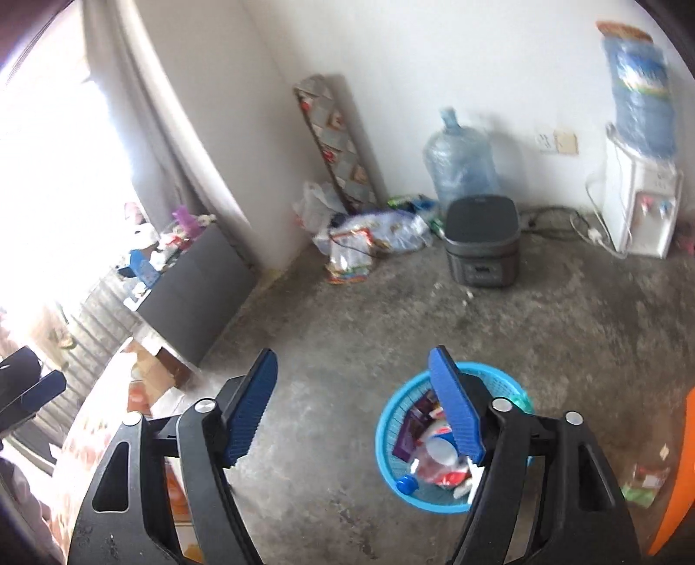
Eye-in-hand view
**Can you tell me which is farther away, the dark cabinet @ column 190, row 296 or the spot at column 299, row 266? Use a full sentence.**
Given the dark cabinet @ column 190, row 296 and the spot at column 299, row 266, the farther one from the lens is the spot at column 299, row 266.

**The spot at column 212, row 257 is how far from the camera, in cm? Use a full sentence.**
The image puts the spot at column 212, row 257 at a depth of 109.4 cm.

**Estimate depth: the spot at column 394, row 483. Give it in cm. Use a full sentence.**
The spot at column 394, row 483 sits 30.7 cm from the camera.

